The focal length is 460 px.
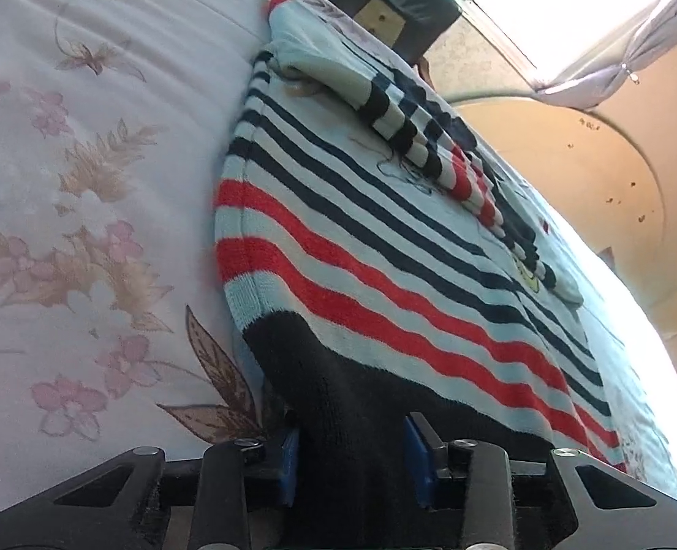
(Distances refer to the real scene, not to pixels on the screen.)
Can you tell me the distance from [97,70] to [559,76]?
205.5cm

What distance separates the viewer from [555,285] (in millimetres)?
472

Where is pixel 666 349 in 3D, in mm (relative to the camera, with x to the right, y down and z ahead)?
(2237, 461, 2518)

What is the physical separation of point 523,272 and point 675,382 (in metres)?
0.825

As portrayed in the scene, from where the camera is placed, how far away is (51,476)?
0.290 ft

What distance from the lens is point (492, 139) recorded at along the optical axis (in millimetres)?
1914

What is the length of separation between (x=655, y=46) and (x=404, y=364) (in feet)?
6.884

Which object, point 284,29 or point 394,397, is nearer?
point 394,397

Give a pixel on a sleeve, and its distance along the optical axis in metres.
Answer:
[415,135], 0.364 metres

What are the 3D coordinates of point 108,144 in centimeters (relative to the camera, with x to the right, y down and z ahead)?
(-9.3, -5.4, 16.5)

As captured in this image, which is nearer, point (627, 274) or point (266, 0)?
point (266, 0)

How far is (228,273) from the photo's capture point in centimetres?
16.6

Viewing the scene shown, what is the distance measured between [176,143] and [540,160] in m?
2.091

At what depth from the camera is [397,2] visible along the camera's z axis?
1448 millimetres

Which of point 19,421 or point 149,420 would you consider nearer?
point 19,421

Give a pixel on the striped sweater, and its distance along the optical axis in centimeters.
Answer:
(384,233), 27.5 centimeters

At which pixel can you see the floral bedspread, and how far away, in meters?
[16, 135], 0.134 meters

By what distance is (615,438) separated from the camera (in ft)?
1.207

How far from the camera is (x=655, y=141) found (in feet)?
6.024

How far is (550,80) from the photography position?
1.761 m
